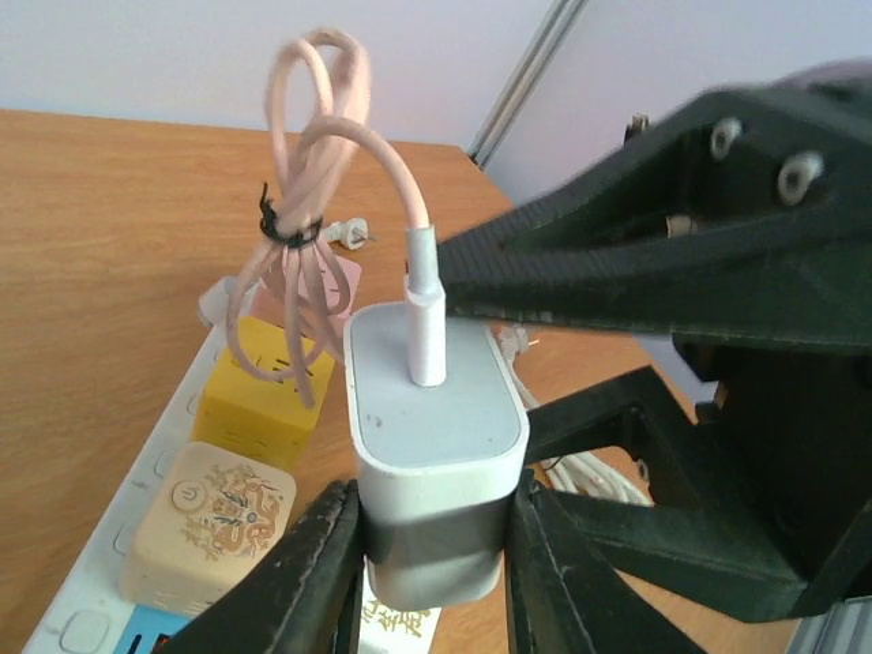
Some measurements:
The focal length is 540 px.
So that the arms' paths don't cross, which object should the left-hand arm in the image handle, the white charger plug @ column 436, row 409 or the yellow cube @ column 266, row 395?

the yellow cube

Suppose a depth-based mist overlay is applied to the picture. Which of the white power strip @ column 82, row 598 or the white charger plug @ column 436, row 409 would be hidden less by the mist?

the white charger plug

If a laser pointer held at the patterned beige cube @ column 211, row 525 put its dot on the white charger plug @ column 436, row 409, in which direction across the image was it shining, left or right?

right

When laying out callouts, which side of the patterned beige cube @ column 211, row 525, left or right, is farther from the gripper?

left

If I pad the canvas so the white power strip @ column 82, row 598 ends up centred, which side needs the extra padding, left or right?

left

If a box is put right beside the white power strip @ column 82, row 598 on its right-hand side in the picture, is it horizontally closer to the yellow cube @ column 266, row 395 than the white power strip @ column 82, row 598 is?

yes

